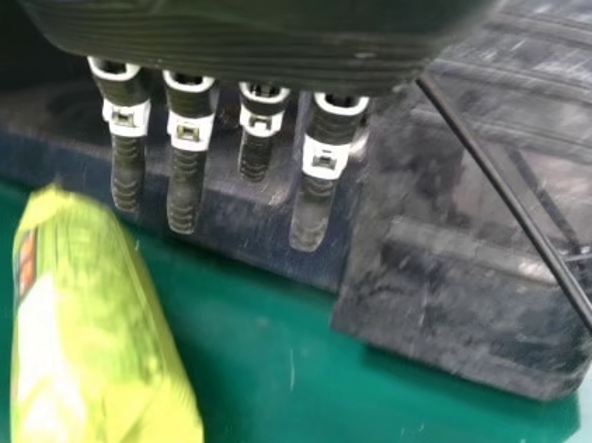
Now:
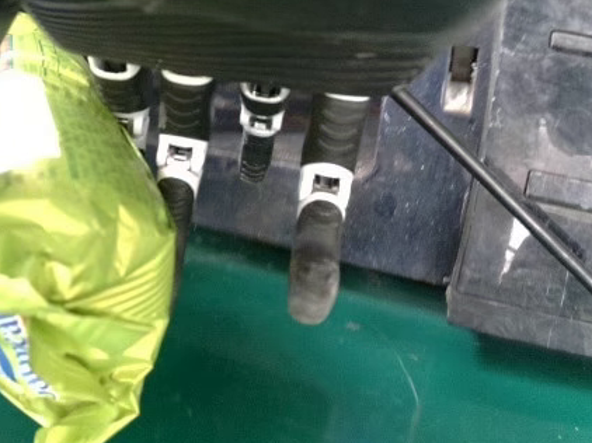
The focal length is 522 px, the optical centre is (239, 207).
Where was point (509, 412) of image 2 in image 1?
[364, 406]
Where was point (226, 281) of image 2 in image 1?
[171, 278]
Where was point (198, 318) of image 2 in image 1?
hidden
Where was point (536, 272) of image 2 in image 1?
[399, 297]
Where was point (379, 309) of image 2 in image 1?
[289, 310]
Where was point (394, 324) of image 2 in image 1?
[297, 324]
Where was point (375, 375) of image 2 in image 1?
[264, 365]
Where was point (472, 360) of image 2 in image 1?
[350, 360]
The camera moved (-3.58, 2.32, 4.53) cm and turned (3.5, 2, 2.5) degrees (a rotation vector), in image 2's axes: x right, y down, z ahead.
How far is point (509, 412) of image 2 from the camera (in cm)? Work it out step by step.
Match in image 1: (364, 406)
Lens distortion: too large to triangulate
Depth ≈ 13.6 cm
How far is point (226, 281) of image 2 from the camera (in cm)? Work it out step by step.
Match in image 1: (171, 278)
Lens distortion: small
Corrected for the turn = (171, 278) rotated by (-3.5, -2, -2.5) degrees = (155, 315)
Disparity in x = 155 − 226 = -71 px
Pixels from centre = 155 − 239 = -84 px
Depth = (focal length × move right − pixels from centre × move ahead) / disparity = (522 × (-3.58) − (-84) × 4.53) / (-71) = (-1868.76 − (-380.52)) / (-71) = -1488.24 / (-71) = 21.0 cm
